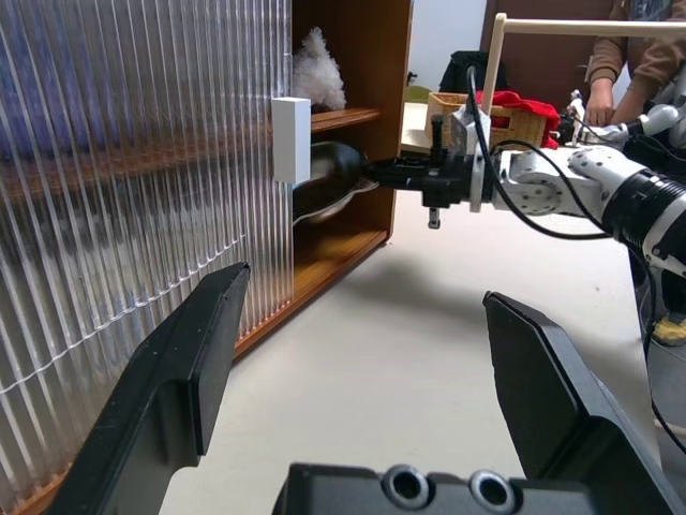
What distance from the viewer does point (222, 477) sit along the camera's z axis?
0.241 meters

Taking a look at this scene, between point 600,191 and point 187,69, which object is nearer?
point 187,69

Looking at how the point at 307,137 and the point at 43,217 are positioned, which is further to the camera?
the point at 307,137

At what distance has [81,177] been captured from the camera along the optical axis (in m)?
0.184

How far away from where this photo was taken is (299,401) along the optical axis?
29.6 centimetres

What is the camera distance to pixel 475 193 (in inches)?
15.63

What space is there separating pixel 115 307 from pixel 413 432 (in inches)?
7.73

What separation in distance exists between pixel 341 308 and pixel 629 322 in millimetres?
277

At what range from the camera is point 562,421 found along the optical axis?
7.3 cm

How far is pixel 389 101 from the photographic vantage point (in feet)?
1.477

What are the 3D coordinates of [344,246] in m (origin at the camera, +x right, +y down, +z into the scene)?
(0.002, -0.014, 0.476)

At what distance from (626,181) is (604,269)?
0.630 feet

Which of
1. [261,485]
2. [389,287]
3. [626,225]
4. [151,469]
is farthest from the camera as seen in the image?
[389,287]

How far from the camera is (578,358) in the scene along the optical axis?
7.8cm

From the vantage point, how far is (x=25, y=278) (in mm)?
175

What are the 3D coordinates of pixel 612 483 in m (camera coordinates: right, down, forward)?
(0.043, 0.036, 0.067)

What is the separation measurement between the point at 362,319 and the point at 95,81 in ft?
0.902

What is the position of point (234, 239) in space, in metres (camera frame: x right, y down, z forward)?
(-0.073, -0.013, 0.284)

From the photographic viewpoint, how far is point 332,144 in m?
0.411

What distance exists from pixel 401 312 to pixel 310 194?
0.457 feet

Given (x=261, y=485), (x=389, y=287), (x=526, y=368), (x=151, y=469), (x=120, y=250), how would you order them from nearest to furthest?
(x=151, y=469) < (x=526, y=368) < (x=120, y=250) < (x=261, y=485) < (x=389, y=287)

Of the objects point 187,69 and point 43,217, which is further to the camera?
point 187,69
